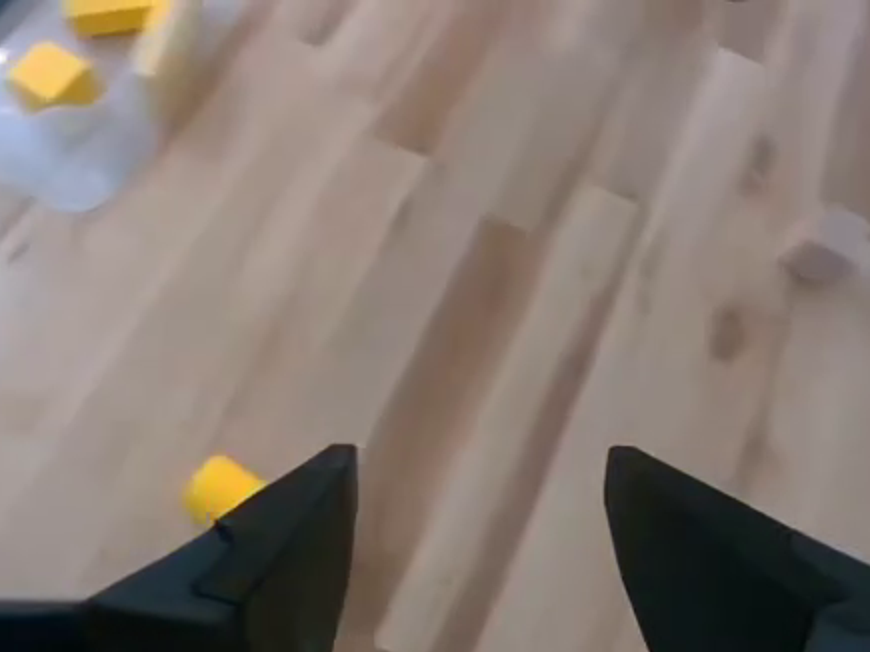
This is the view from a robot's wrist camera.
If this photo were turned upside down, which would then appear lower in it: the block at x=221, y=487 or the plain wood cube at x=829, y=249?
the plain wood cube
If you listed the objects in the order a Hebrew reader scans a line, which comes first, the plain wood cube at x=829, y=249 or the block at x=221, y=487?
the plain wood cube
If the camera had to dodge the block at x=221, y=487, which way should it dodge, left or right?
right
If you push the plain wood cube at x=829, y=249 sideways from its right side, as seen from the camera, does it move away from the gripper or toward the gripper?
toward the gripper
